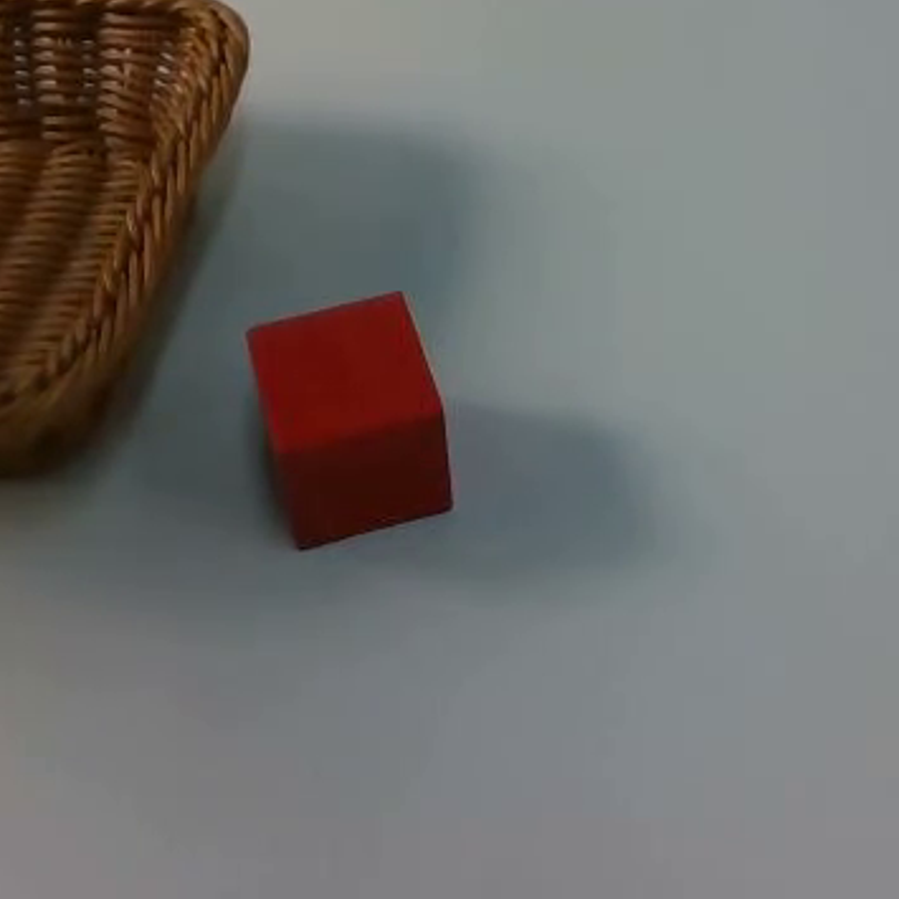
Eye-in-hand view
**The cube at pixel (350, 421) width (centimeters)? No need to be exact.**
5 centimeters

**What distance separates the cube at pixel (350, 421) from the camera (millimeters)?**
436 millimeters

